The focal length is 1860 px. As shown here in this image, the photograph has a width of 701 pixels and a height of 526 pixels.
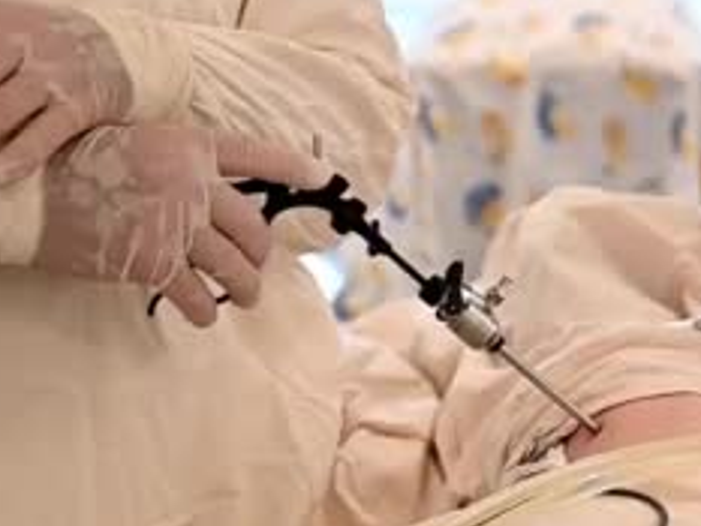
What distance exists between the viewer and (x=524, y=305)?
166 centimetres

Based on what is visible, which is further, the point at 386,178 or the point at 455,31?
the point at 455,31

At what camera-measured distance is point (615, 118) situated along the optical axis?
110 inches

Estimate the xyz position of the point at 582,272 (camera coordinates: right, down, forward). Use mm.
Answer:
(209, 8, 1664)

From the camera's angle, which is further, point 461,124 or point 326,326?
point 461,124

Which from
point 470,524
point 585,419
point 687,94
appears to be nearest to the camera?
point 470,524

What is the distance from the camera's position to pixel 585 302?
1621 millimetres

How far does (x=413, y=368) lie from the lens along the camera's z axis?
182cm

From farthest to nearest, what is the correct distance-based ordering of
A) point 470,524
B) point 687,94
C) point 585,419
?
point 687,94
point 585,419
point 470,524

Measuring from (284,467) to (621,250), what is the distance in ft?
1.44

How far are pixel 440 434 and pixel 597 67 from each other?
1241 mm

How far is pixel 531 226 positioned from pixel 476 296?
1.27 feet

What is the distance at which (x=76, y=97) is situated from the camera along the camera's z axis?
1.21 m

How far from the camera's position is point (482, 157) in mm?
2834

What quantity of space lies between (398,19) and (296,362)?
2.18 m

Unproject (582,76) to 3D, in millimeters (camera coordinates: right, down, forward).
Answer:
(346, -279, 2758)

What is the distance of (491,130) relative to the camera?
2.82m

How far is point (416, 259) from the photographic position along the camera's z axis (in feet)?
9.34

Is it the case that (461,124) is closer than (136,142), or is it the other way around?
(136,142)

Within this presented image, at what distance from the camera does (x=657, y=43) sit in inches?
110

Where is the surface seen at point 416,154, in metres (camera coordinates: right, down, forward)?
(0.10, -0.17, 2.85)

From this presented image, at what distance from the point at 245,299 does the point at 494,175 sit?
157 centimetres

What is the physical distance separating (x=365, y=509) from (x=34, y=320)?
15.3 inches
